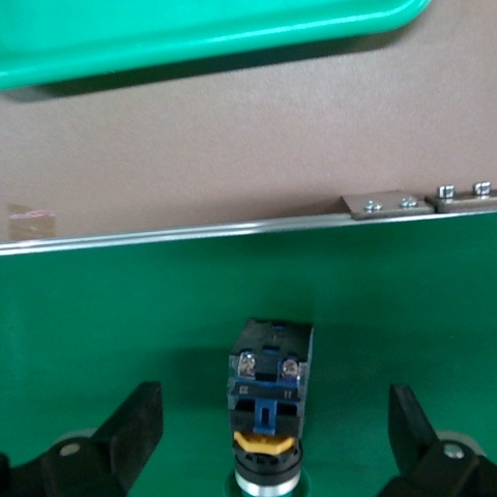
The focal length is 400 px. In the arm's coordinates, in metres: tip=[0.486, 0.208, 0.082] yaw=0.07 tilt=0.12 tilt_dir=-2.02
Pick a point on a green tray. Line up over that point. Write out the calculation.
Green tray: pixel (28, 41)
Where the gripper would land: (279, 396)
Error right in the image ≈ -0.142 m
Error up in the image ≈ 0.159 m
Image right, in the arm's axes = (cos(yaw), sin(yaw)) = (cos(0.07), sin(0.07)) = (0.998, 0.070)
Image up, in the arm's axes = (-sin(yaw), cos(yaw)) = (-0.070, 0.998)
Move = error right * image right + error up * image up = -0.142 * (0.998, 0.070) + 0.159 * (-0.070, 0.998) = (-0.153, 0.149) m
Target = tip + move = (0.486, 0.208) + (-0.153, 0.149) = (0.333, 0.357) m
Distance to move = sqrt((-0.153)^2 + 0.149^2) = 0.214 m
Already lined up (within 0.02 m)? 0.214 >= 0.02, so no
